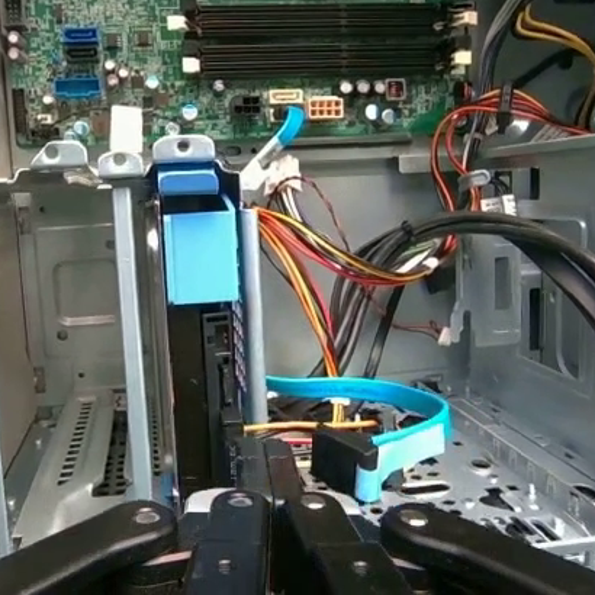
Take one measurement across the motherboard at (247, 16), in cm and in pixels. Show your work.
True size ≈ 23.8 cm
Edges: (1, 23), (467, 11)
Size in the image = √((467 - 1)² + (23 - 11)²) = 466 px
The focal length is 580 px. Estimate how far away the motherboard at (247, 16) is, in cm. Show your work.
Distance = focal length · true size / size in the image = 580 · 23.8 / 466 = 29.6 cm
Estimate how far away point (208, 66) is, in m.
0.293
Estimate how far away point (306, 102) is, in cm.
29.9
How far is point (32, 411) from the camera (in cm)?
29.9
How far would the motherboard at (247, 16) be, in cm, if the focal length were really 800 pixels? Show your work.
Distance = focal length · true size / size in the image = 800 · 23.8 / 466 = 40.9 cm
